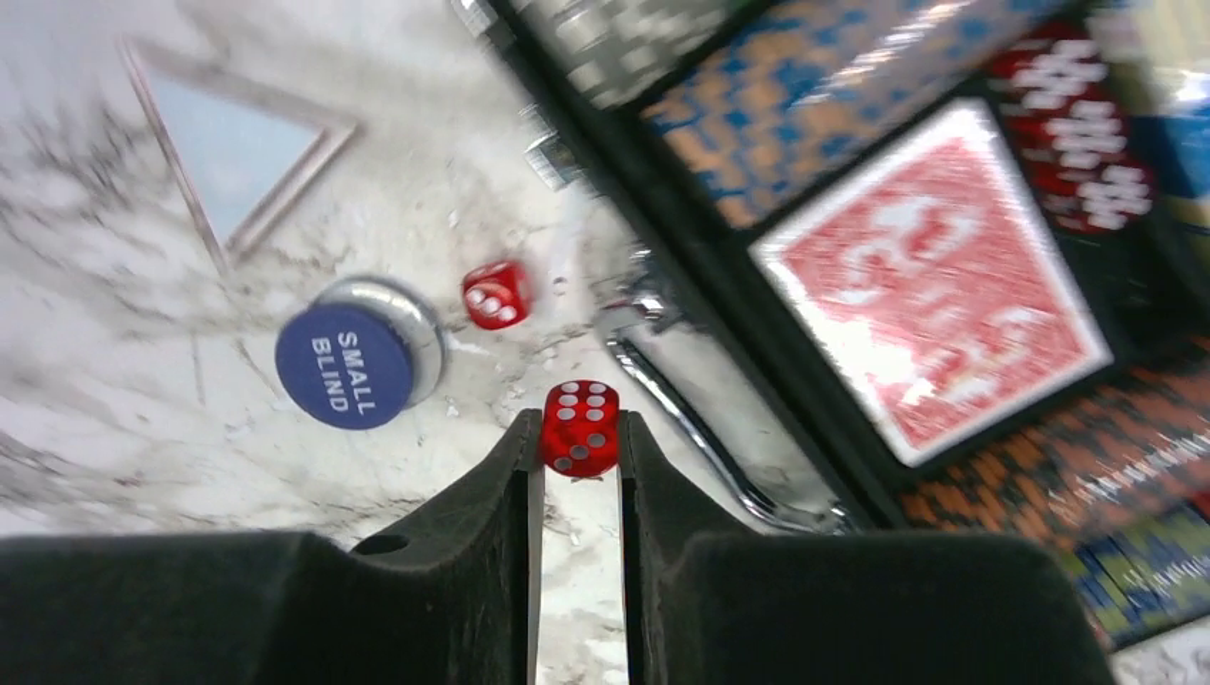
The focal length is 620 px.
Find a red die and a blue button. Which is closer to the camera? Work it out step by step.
Red die: at (577, 443), depth ≈ 14.5 cm
Blue button: at (341, 353), depth ≈ 20.9 cm
Compare the depths: 14.5 < 20.9
Closer to the camera: red die
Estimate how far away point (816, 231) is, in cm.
16.8
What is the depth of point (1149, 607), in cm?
18.8
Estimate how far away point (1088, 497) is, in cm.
17.5
